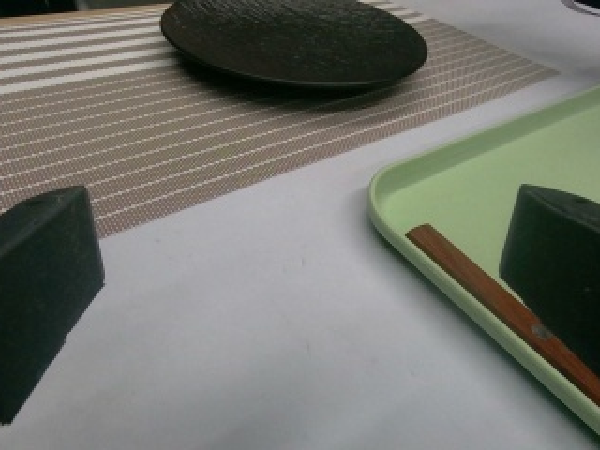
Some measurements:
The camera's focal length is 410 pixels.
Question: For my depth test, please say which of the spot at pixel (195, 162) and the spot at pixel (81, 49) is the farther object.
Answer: spot at pixel (81, 49)

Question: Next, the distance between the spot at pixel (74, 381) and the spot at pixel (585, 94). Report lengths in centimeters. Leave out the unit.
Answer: 38.0

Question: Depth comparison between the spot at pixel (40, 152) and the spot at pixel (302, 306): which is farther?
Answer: spot at pixel (40, 152)

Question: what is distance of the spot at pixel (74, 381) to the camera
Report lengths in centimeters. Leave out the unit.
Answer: 12.7

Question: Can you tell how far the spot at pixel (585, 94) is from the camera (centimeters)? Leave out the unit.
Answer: 31.9

